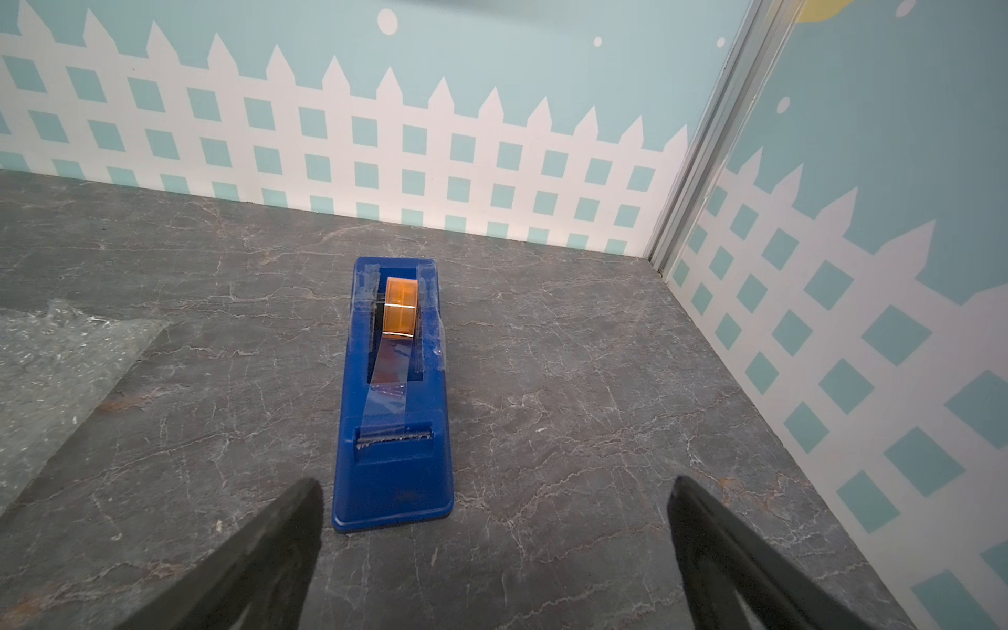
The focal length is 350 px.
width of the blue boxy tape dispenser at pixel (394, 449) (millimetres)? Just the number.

52

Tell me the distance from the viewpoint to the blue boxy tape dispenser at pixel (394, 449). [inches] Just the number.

7

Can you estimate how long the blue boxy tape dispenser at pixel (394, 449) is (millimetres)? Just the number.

158

